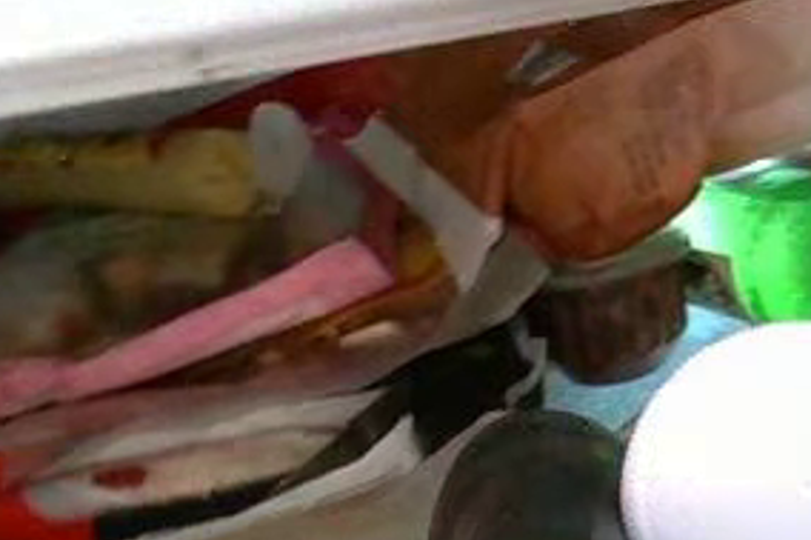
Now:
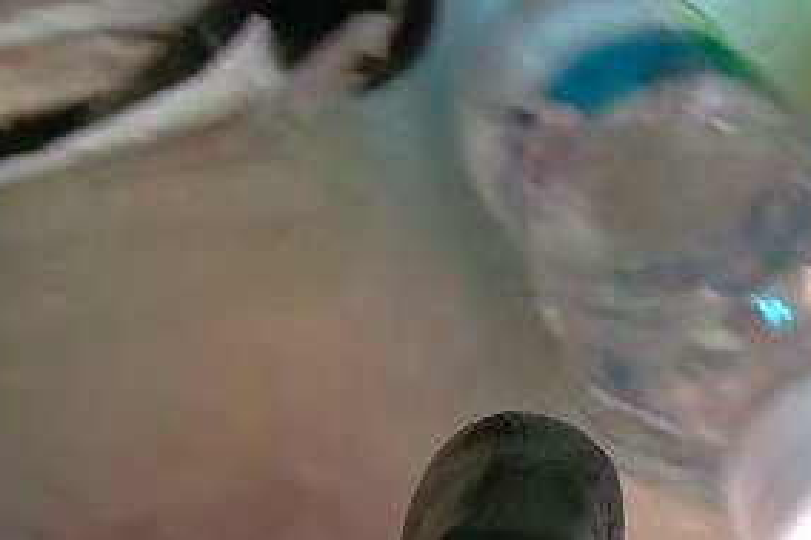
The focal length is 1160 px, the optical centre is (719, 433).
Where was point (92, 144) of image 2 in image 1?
[266, 510]
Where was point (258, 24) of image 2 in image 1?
[405, 420]
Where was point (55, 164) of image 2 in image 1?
[240, 525]
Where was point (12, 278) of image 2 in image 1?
out of view
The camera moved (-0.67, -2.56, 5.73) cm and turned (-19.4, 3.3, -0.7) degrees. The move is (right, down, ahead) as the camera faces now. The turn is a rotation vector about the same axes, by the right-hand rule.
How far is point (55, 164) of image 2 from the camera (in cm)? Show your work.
Same point in image 1: (240, 525)
Lens distortion: too large to triangulate
Depth: about 28.0 cm
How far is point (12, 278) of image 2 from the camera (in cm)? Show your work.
Same point in image 1: out of view, so can't triangulate
Depth: about 24.7 cm
